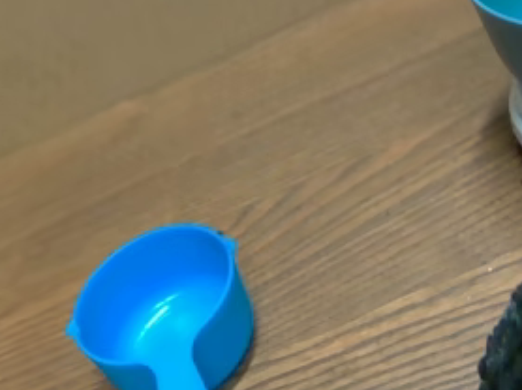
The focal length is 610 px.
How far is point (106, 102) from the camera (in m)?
0.620
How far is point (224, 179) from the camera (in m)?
0.437
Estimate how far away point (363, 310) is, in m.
0.297
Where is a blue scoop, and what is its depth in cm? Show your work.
Location: (160, 329)
Opposite edges: (73, 321), (247, 347)
Size in the image = sqrt((247 - 73)^2 + (347 - 321)^2) = 176 px
True size: about 8.7 cm
Depth = focal length * true size / size in the image = 610 * 8.7 / 176 = 30.2 cm
